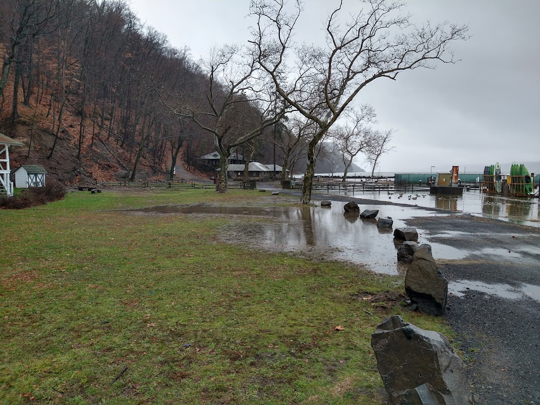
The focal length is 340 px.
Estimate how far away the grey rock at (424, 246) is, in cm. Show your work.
Endpoints: (416, 248), (431, 252)
Physical size ≈ 29.4 cm
Apparent size = √((431 - 416)² + (252 - 248)²) = 16 px
Distance from the camera = focal length × physical size / apparent size = 340 × 29.4 / 16 = 624.8 cm
